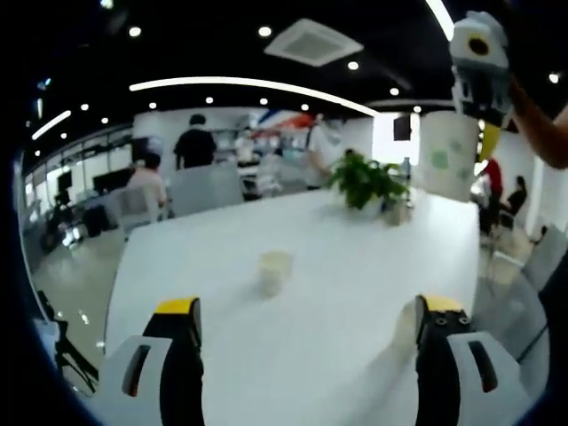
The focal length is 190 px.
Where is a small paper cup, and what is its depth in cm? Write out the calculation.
Location: (275, 271)
Endpoints: (258, 274), (290, 274)
Apparent span = 290 - 258 = 32 px
Actual span ≈ 6.9 cm
Depth = focal length × actual span / apparent span = 190 × 6.9 / 32 = 41.0 cm
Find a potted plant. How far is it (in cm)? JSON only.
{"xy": [364, 182], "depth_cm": 74.1}
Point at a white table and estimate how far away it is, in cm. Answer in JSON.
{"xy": [336, 240], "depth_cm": 67.4}
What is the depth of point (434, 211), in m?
1.008
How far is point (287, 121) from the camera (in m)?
5.421
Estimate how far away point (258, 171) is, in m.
2.720
